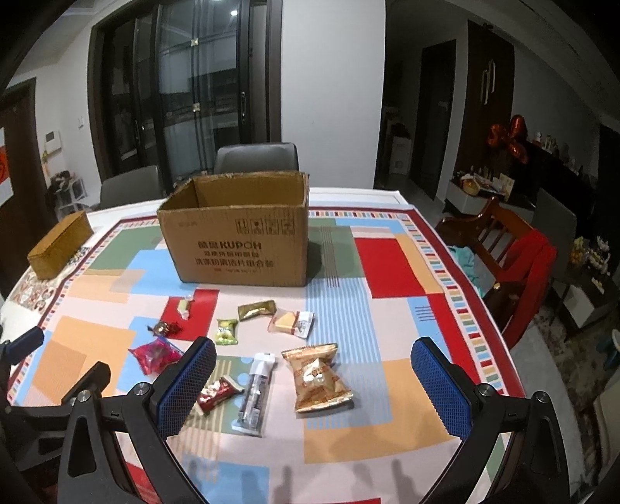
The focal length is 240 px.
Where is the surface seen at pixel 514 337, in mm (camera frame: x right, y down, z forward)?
(602, 210, 506)

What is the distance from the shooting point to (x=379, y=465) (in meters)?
0.184

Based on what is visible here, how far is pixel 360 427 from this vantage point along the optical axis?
223 millimetres

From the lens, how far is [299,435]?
0.217 metres

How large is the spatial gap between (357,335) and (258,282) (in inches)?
7.16

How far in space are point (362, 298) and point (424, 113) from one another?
11.188ft

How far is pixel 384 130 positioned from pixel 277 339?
3.625 metres

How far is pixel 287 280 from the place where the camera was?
387 mm

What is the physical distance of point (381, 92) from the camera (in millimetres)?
1085

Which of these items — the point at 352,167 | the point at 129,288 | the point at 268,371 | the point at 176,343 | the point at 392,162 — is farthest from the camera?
the point at 392,162

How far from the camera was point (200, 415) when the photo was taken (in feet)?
0.729

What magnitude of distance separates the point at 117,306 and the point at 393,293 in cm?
51.4

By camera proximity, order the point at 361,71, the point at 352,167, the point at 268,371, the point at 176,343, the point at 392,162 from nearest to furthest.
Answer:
1. the point at 268,371
2. the point at 176,343
3. the point at 361,71
4. the point at 352,167
5. the point at 392,162

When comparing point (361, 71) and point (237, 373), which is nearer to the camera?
point (237, 373)

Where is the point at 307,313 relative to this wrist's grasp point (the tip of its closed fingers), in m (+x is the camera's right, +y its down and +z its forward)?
(-0.010, 0.030, 0.215)

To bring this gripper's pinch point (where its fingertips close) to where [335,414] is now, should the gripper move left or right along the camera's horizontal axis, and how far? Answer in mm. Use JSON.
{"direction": "right", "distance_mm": 25}

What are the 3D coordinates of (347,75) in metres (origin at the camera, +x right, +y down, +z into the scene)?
(0.190, -1.087, 1.026)

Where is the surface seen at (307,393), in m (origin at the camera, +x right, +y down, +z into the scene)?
(-0.006, 0.137, 0.235)

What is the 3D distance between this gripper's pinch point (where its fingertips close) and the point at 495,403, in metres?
0.098

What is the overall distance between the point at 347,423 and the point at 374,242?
1.235 feet

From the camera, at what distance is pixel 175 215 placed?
11.98 inches

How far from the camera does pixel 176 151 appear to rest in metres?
1.375

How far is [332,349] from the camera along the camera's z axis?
0.267 metres

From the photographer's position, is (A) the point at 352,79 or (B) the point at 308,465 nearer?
(B) the point at 308,465

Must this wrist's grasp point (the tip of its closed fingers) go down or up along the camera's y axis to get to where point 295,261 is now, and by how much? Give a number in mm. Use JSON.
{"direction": "up", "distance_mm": 45}

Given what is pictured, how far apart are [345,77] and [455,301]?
132.1 centimetres

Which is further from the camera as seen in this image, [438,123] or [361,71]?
[438,123]
